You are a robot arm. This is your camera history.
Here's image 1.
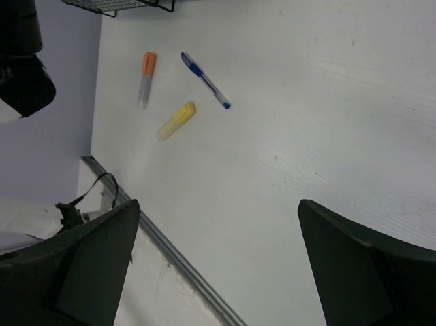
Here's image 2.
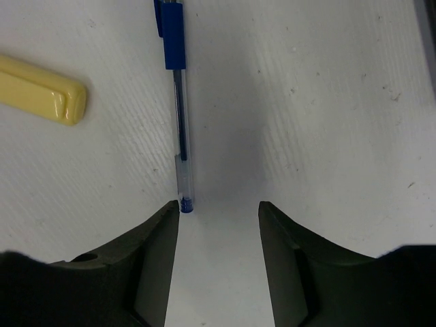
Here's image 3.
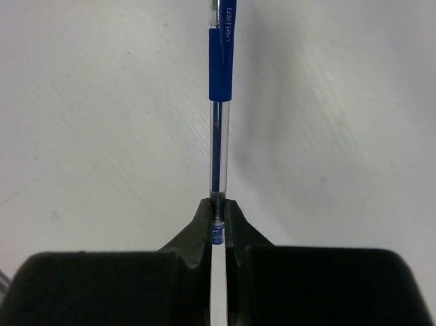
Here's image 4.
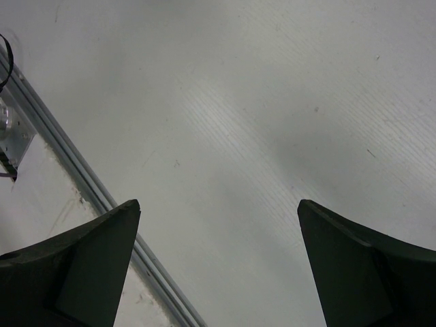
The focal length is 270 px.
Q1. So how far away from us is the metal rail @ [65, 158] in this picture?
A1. 41.4cm

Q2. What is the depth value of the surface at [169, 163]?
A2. 33.0cm

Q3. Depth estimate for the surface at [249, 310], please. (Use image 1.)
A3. 41.4cm

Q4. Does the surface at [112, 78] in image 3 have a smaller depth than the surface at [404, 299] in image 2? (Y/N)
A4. N

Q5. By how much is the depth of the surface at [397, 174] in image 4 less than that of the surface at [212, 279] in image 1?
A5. 24.1cm

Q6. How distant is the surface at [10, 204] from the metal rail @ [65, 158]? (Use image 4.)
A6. 18.2cm

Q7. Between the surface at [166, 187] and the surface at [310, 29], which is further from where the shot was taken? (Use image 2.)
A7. the surface at [166, 187]

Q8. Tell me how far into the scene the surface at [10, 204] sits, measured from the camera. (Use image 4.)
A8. 48.7cm

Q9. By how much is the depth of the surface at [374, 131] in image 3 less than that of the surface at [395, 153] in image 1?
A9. 9.1cm

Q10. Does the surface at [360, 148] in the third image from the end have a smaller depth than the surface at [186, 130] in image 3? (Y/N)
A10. Y

